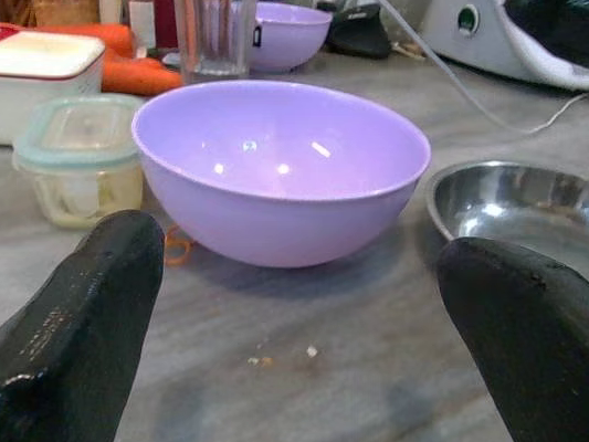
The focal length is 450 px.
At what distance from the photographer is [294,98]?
0.276 m

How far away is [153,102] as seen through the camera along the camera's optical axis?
225mm

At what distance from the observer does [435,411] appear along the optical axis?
0.532 feet

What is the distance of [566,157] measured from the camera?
39.4cm

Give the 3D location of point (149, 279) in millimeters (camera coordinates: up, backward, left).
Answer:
(-12, -89, 29)

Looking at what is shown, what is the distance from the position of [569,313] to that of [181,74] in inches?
15.60

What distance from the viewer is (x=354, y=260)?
0.755 feet

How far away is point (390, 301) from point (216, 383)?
0.090 m

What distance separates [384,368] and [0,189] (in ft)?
0.763

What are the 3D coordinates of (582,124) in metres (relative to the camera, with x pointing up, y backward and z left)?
(0.102, -0.479, -0.303)

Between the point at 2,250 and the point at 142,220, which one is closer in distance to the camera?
the point at 142,220

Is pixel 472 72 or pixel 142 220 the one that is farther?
pixel 472 72

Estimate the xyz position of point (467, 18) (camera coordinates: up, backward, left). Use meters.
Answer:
(0.275, -0.609, -0.234)

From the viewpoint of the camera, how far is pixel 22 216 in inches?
9.16

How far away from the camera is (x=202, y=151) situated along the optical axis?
0.836ft

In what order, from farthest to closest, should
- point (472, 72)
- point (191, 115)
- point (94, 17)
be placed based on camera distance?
1. point (472, 72)
2. point (94, 17)
3. point (191, 115)

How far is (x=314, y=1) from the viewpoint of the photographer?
2.120 ft

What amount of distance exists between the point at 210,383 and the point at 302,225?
0.066 metres

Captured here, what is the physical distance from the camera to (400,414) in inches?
6.26

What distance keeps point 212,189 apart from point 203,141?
102 millimetres

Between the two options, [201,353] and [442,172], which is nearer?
[201,353]

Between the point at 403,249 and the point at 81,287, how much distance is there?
0.199 meters

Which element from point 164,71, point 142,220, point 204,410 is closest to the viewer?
point 142,220
